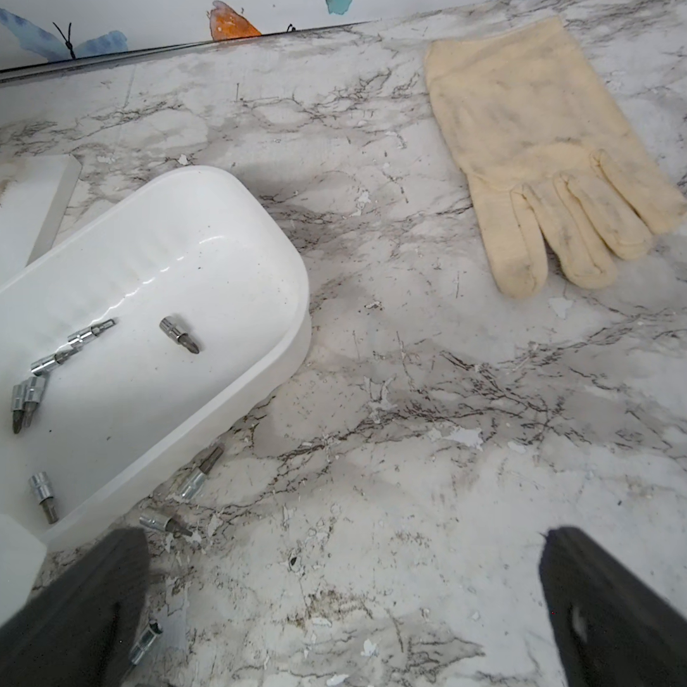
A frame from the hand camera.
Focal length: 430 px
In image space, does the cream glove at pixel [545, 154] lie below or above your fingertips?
above
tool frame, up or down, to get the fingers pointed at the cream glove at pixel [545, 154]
up
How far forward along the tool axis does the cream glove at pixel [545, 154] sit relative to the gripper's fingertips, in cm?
about 27.7 cm
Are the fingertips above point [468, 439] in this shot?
no
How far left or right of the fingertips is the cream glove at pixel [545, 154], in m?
right: 0.157 m
